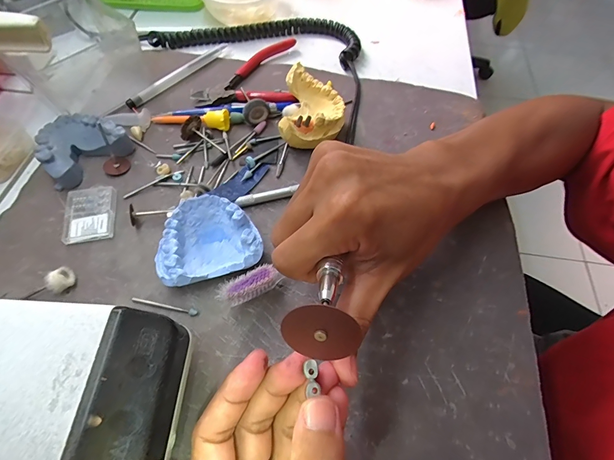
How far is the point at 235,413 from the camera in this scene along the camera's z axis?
6.08 inches

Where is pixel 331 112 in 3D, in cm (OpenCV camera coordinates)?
(2.2, -10.4, 30.3)

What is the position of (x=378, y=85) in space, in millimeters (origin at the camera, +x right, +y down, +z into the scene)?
(75, -151, 356)

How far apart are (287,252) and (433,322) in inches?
4.94

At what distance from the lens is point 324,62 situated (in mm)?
377

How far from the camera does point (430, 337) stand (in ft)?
0.747

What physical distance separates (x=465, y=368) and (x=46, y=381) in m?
0.225

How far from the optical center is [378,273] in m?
0.176

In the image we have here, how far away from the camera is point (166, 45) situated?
0.372 metres

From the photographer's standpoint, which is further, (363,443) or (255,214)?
(255,214)

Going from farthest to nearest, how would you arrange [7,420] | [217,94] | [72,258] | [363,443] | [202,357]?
[217,94], [72,258], [202,357], [363,443], [7,420]

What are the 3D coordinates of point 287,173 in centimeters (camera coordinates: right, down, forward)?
(-1.7, -4.8, 29.2)

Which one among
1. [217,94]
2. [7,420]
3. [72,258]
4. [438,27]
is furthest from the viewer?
[438,27]

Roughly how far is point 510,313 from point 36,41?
1.374 ft

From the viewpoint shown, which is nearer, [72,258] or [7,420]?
[7,420]

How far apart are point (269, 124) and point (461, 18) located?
292 millimetres

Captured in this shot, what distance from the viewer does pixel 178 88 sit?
0.347 meters

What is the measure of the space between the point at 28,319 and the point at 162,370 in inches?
2.57

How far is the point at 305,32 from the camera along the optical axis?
39.4 cm

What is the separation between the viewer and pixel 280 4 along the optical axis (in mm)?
413

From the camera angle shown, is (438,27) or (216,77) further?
(438,27)

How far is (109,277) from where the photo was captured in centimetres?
24.2
